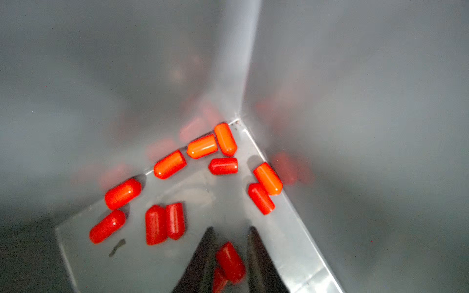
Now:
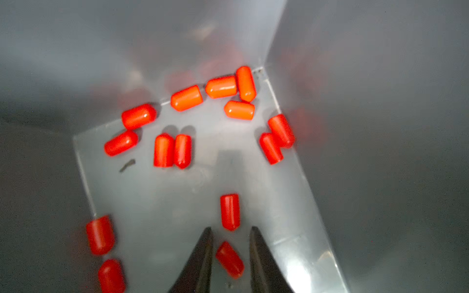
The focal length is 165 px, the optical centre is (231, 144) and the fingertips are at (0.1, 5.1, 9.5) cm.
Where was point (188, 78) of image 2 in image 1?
[169, 145]
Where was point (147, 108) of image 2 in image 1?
[131, 184]
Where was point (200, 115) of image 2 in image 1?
[185, 178]
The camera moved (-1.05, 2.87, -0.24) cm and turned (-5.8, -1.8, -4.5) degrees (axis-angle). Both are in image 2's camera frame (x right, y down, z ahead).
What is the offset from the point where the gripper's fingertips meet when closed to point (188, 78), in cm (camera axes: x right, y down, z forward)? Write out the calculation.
Match in image 1: (169, 145)
Lens distortion: small, but non-square pixels can throw off triangulation
Depth ~ 9.7 cm
Right of the camera ~ -2.5 cm
Down from the camera ~ -3.6 cm
Offset = (right, down, depth) - fingertips = (-2.5, -3.6, 9.7) - (0.1, 5.1, 9.5) = (-2.6, -8.7, 0.2) cm
Would the fingertips close on that exact spot? no
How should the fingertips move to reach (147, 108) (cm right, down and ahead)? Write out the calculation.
Match in image 1: (131, 184)
Lens distortion: small, but non-square pixels can throw off triangulation
Depth ~ 10.2 cm
Right of the camera = (x - centre x) * depth / focal length = (147 - 231) * 10.2 / 165 = -5.2 cm
Down from the camera = (y - centre y) * depth / focal length = (108 - 144) * 10.2 / 165 = -2.2 cm
Offset = (right, down, depth) - fingertips = (-5.2, -2.2, 10.2) - (0.1, 5.1, 9.5) = (-5.3, -7.3, 0.7) cm
Would the fingertips close on that exact spot? no
